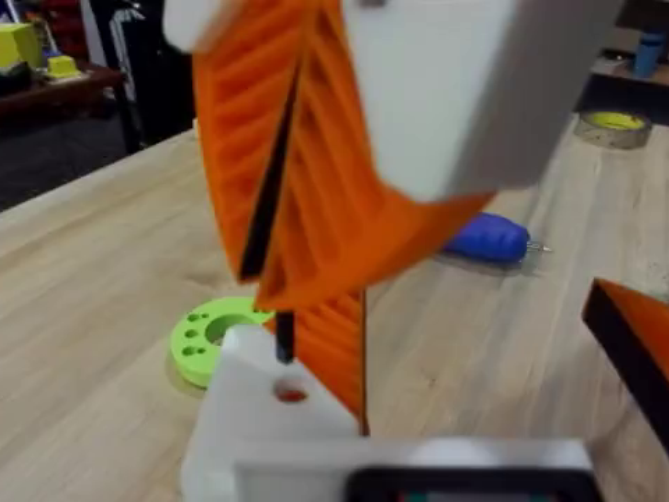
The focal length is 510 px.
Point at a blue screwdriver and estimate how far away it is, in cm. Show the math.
Pixel: (485, 240)
Opposite edges: (492, 264), (504, 217)
Size in pixels = sqrt((504 - 492)^2 + (264 - 217)^2) = 49 px
True size ≈ 4.7 cm
Distance from the camera = focal length * true size / size in pixels = 510 * 4.7 / 49 = 48.9 cm
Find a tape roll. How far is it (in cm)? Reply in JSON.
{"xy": [612, 126], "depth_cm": 76.0}
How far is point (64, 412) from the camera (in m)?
0.350
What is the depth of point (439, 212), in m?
0.093
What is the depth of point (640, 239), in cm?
54.3
